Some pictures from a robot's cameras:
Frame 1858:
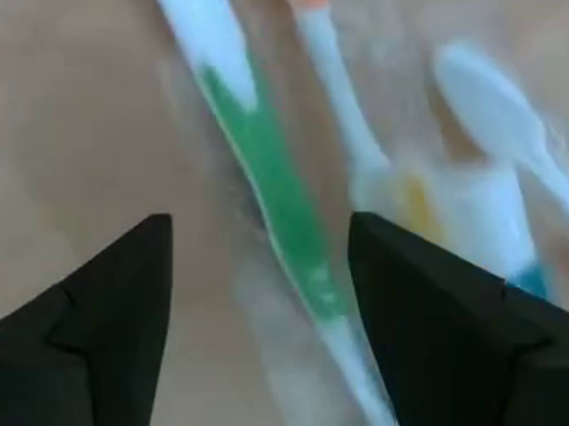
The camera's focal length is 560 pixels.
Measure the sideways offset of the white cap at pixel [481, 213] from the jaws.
0.06 meters to the right.
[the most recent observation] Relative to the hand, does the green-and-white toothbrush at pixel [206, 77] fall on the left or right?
Left.
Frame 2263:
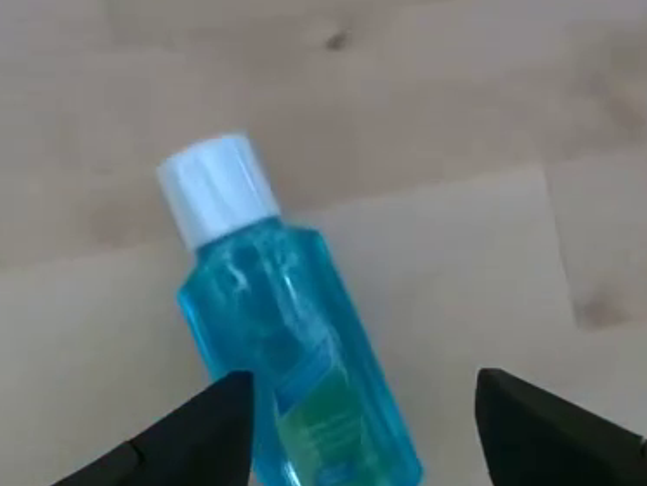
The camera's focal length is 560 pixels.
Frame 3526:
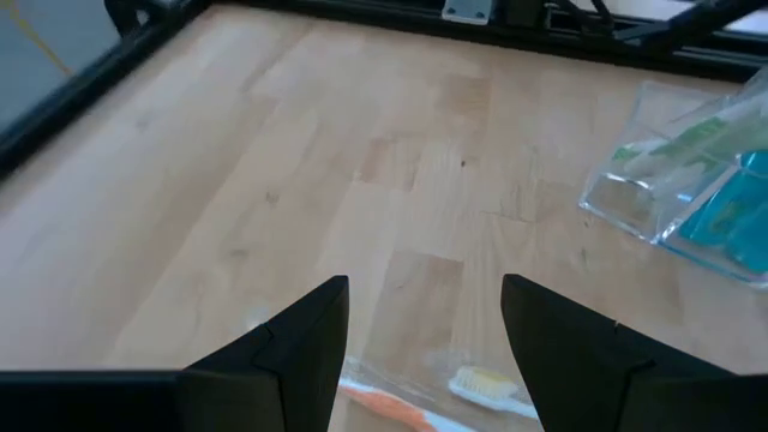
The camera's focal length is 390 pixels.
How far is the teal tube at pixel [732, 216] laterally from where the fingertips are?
0.21 meters to the right.
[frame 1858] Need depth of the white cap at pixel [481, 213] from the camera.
About 0.13 meters.
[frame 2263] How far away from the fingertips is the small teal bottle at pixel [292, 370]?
About 0.02 meters.
